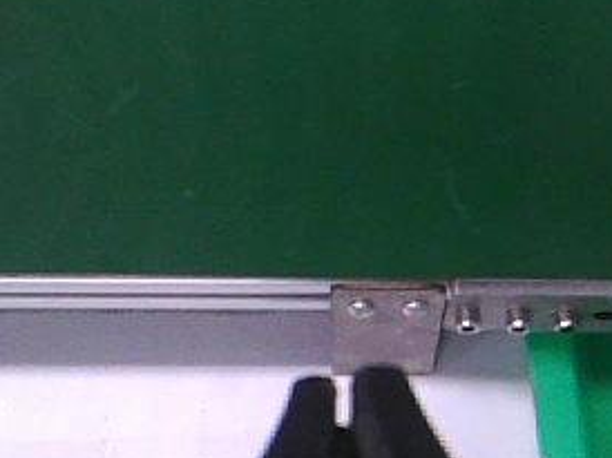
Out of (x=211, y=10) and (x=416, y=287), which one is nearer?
(x=416, y=287)

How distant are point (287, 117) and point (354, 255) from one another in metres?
0.051

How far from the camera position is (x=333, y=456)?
3.66 inches

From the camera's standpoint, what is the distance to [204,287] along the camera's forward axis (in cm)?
31.5

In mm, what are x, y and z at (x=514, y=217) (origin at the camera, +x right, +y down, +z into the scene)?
(61, -3, 321)

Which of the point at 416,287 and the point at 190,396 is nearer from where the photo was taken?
the point at 416,287

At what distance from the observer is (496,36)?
0.351 meters

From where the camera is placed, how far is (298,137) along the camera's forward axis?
0.334 m

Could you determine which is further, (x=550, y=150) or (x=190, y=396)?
(x=190, y=396)

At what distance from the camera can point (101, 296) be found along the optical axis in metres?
0.320

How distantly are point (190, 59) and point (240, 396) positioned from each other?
4.41 inches

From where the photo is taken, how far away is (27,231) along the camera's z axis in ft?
1.054

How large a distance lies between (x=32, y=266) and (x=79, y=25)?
0.085 metres

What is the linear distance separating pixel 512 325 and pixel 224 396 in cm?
10.5

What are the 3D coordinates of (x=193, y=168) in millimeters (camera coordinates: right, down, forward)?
(-34, -18, 330)

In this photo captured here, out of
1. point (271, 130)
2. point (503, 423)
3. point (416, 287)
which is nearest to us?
point (416, 287)

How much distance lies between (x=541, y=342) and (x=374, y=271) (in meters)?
0.065

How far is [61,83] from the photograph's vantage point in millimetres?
344

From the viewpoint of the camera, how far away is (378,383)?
0.107 metres

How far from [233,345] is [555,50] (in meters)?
0.145

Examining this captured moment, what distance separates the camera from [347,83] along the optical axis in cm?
34.3

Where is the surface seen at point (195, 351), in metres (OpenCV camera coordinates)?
(-0.037, 0.041, 0.375)

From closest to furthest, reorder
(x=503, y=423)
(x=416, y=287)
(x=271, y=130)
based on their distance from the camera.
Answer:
(x=416, y=287) → (x=271, y=130) → (x=503, y=423)
